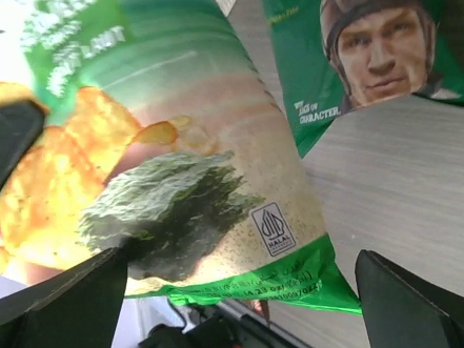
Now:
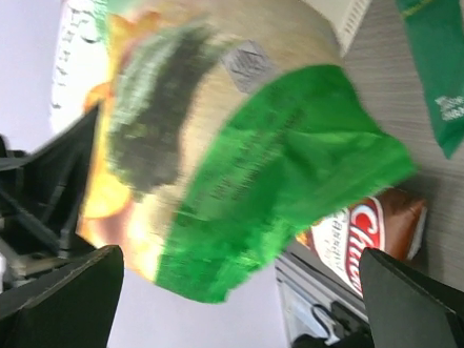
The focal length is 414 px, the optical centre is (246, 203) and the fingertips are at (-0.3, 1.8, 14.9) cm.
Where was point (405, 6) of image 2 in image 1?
[272, 13]
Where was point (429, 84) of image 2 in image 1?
[289, 89]
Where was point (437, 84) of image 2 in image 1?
[296, 90]
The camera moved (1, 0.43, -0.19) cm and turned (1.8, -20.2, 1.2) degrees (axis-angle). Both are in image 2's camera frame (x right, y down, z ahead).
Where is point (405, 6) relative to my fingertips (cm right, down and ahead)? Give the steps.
In image 1: (272, 13)
Lens distortion: small, but the point shifts too little to triangulate reliably
Depth ≈ 29.0 cm
Right of the camera ≈ 11.3 cm
Down from the camera ≈ -14.0 cm
Offset = (right, down, depth) - fingertips = (11.3, -14.0, 29.0) - (-0.3, 1.8, 14.9) = (11.6, -15.8, 14.1) cm
If I closed now, would that point be between the fingertips? no
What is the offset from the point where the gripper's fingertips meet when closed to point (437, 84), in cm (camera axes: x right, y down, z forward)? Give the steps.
In image 1: (296, 90)
Lens distortion: small, but the point shifts too little to triangulate reliably
Depth ≈ 29.5 cm
Right of the camera ≈ 13.7 cm
Down from the camera ≈ -8.6 cm
Offset = (right, down, depth) - fingertips = (13.7, -8.6, 29.5) - (-0.3, 1.8, 14.9) = (14.0, -10.4, 14.6) cm
If I closed now, would that point be between the fingertips? no
